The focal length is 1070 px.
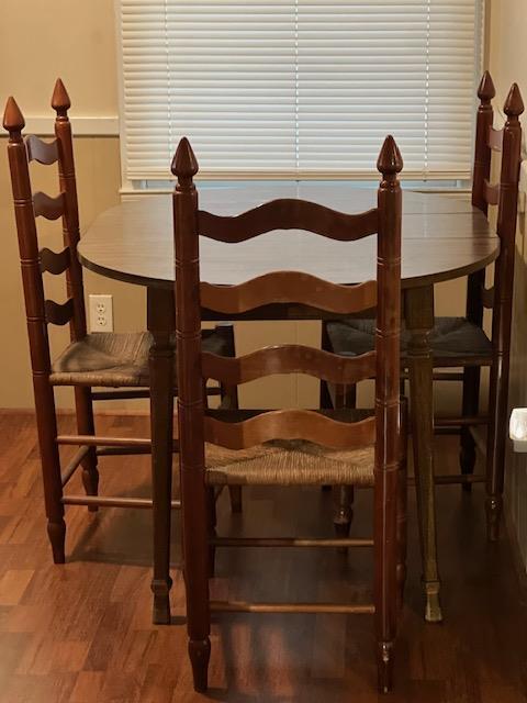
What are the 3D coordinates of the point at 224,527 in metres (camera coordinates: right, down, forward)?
(-0.10, 0.46, 2.82)

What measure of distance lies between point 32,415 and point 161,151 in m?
0.99

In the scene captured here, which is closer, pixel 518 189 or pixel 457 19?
pixel 518 189

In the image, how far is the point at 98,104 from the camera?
130 inches

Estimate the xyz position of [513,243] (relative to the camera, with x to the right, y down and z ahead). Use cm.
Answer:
(58, -25, 248)

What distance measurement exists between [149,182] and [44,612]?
4.82ft

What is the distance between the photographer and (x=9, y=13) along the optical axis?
3240 millimetres

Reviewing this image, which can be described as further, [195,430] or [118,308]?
[118,308]

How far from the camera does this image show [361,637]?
2.34 meters

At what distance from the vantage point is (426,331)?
225 cm

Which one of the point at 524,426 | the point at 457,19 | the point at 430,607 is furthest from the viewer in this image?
the point at 457,19

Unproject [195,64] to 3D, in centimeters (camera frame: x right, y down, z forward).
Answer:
(-20, -87, 325)

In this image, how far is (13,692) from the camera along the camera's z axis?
2.17m

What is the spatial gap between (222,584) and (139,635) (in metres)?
0.27

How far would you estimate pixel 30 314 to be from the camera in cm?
251

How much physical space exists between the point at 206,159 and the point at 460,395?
43.3 inches

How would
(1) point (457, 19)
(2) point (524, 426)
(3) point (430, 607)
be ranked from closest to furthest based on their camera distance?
(2) point (524, 426) < (3) point (430, 607) < (1) point (457, 19)

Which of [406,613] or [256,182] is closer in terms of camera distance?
[406,613]

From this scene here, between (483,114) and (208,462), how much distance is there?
4.08 ft

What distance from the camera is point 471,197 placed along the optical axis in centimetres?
305

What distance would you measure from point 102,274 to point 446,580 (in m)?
1.09

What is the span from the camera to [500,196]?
2.50m

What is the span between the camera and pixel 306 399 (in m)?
3.52
